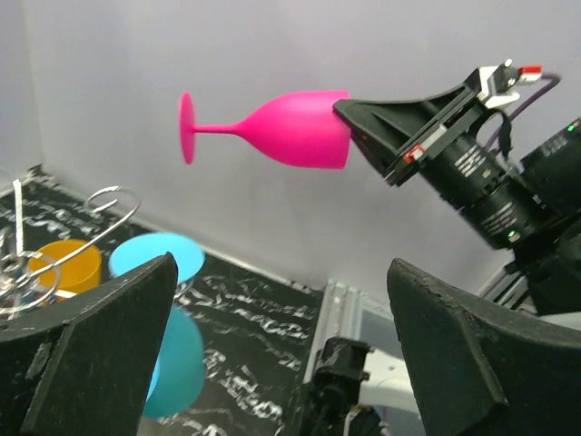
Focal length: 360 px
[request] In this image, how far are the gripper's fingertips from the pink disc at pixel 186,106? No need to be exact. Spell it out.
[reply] Two hundred sixty-six millimetres
